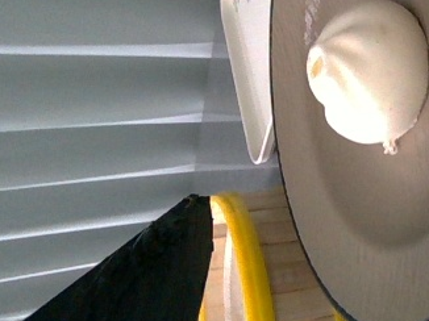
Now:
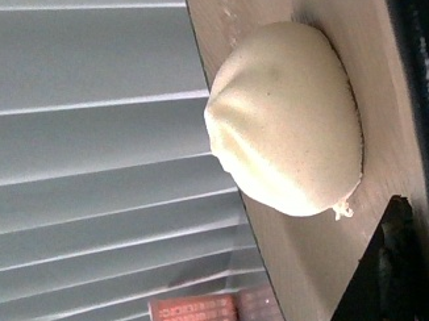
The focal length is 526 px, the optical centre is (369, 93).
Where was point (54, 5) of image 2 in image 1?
out of view
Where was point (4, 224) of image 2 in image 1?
out of view
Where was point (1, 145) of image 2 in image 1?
out of view
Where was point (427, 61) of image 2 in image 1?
moved
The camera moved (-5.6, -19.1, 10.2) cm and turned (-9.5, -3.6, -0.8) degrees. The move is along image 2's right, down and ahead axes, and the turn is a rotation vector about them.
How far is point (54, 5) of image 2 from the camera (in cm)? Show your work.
In image 1: out of view, so can't triangulate
Depth ≈ 46.6 cm
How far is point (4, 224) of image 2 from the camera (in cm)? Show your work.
In image 1: out of view, so can't triangulate
Depth ≈ 73.9 cm
